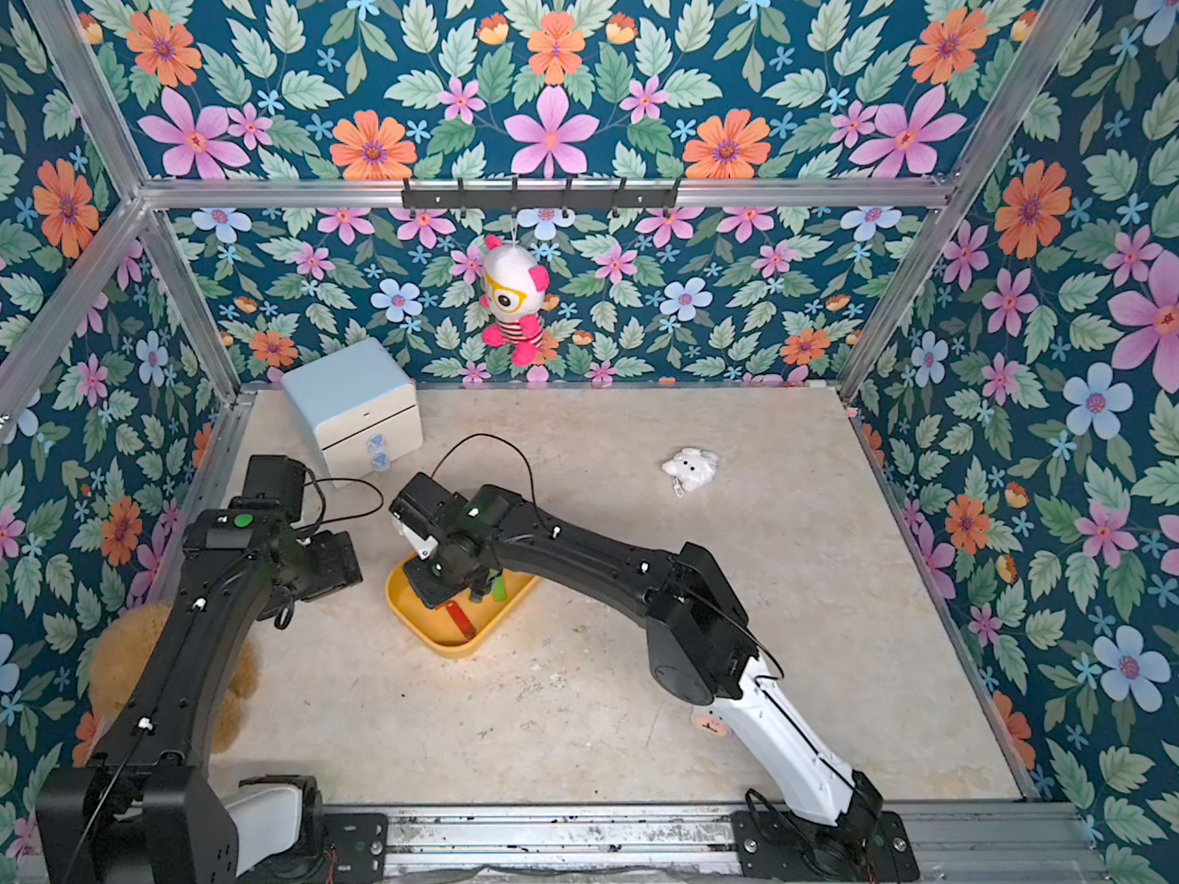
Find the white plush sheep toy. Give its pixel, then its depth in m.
(692, 469), 1.063 m
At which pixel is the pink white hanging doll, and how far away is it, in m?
(515, 283), 0.981 m
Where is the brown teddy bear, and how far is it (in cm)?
(125, 644), 70.1 cm
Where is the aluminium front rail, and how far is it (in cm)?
(456, 875), 73.1 cm
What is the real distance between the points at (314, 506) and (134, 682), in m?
0.404
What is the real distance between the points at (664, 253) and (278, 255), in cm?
62.8
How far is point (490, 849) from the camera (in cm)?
76.4
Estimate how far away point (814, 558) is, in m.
1.004
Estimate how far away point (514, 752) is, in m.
0.827
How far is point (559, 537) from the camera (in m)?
0.639
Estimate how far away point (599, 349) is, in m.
1.207
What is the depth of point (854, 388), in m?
1.236
